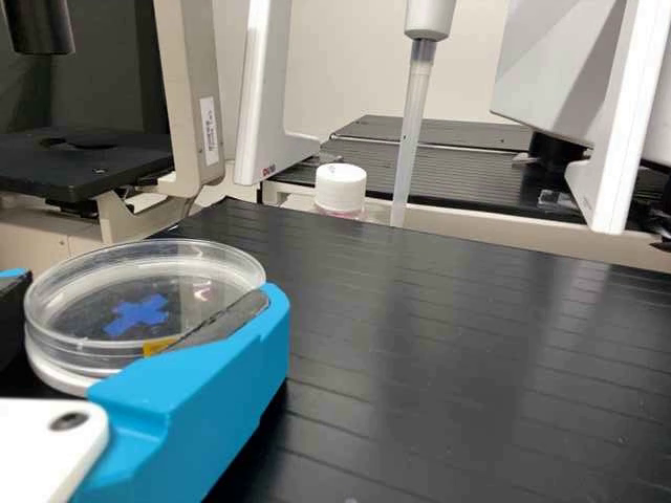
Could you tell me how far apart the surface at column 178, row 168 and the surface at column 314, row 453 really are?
276 mm.
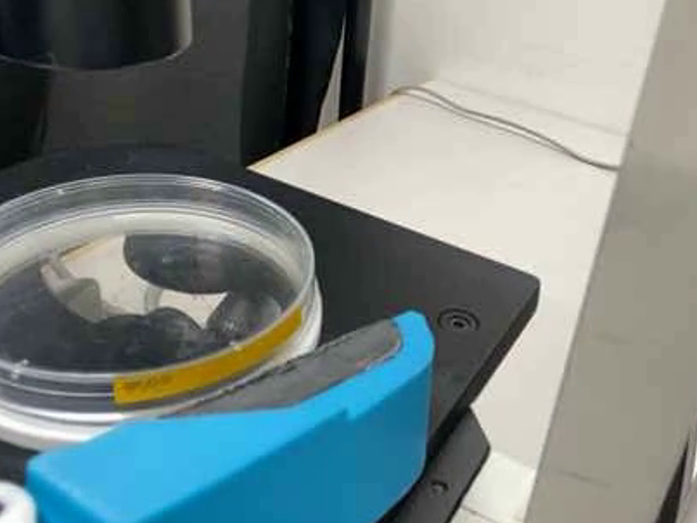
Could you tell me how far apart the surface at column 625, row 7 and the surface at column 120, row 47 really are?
796 mm.
